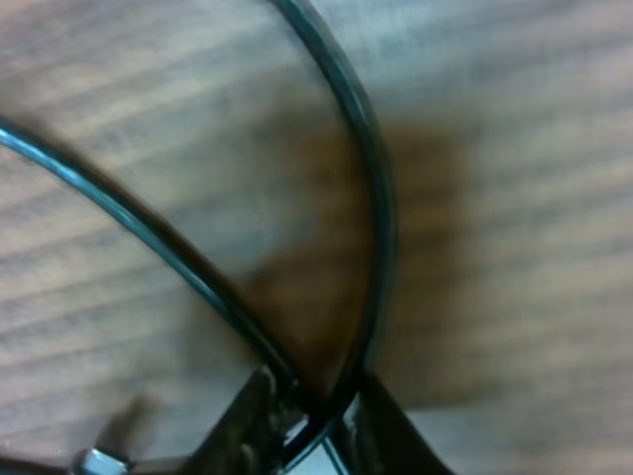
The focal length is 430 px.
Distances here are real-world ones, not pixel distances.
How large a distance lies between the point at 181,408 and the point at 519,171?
9.0 cm

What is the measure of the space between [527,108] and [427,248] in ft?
0.11

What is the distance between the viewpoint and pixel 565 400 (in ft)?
0.31

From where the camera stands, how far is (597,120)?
82 mm

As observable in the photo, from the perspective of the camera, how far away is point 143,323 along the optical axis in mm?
97

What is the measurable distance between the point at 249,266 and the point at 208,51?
4.4cm

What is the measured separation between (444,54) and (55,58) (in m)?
0.08

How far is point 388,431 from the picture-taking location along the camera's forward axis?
2.62 inches

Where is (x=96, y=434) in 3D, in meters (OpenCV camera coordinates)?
(-0.053, 0.047, 0.104)

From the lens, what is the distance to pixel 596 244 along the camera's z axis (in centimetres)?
8.7

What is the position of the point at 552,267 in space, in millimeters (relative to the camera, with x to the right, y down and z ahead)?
(49, 6, 88)

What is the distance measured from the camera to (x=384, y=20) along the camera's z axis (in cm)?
8.1

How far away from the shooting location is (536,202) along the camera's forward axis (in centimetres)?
8.6

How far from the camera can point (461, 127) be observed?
8.4 cm

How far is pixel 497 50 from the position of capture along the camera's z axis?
0.263ft

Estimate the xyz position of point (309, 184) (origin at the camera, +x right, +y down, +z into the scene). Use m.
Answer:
(-0.001, -0.011, 0.088)

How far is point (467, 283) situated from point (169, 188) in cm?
6.5

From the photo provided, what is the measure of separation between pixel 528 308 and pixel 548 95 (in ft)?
0.14
